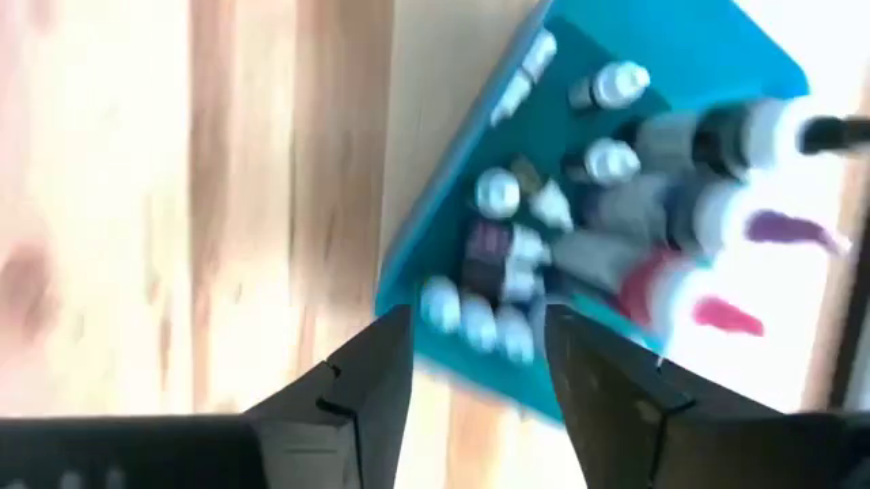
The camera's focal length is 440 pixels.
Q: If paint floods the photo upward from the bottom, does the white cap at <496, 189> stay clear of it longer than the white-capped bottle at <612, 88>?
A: no
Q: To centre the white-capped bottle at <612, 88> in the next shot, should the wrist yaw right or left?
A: right
